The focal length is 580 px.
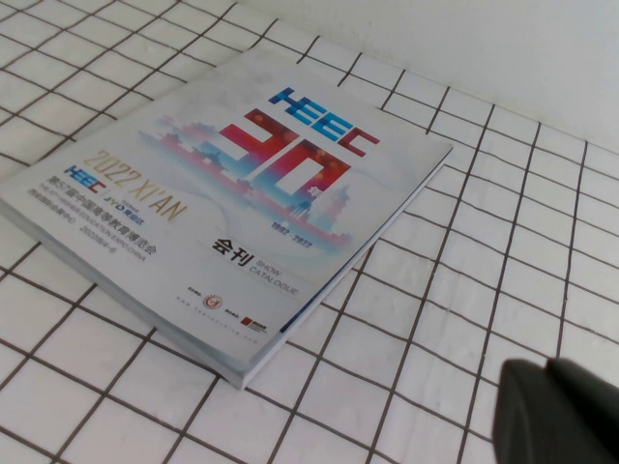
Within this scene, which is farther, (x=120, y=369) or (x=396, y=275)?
(x=396, y=275)

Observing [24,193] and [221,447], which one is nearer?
[221,447]

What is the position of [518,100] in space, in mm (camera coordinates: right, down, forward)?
(206, -142, 578)

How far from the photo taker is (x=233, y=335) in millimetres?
344

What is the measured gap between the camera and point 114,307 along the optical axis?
0.355 meters

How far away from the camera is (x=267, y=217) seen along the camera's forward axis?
41.7 cm

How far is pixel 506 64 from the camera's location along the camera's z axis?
21.96 inches

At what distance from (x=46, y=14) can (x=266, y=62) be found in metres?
0.201

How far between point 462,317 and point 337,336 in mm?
94

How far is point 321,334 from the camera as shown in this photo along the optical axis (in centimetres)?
37.2

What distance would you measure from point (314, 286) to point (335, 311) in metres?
0.022

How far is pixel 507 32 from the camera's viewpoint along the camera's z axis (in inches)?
21.09

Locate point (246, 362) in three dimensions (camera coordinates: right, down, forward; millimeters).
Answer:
(-35, 67, 333)

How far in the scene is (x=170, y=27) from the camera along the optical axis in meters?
0.564

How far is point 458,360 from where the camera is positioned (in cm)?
38.2

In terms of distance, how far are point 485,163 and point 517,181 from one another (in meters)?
0.032

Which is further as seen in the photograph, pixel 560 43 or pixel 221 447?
pixel 560 43

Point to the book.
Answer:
[233, 185]
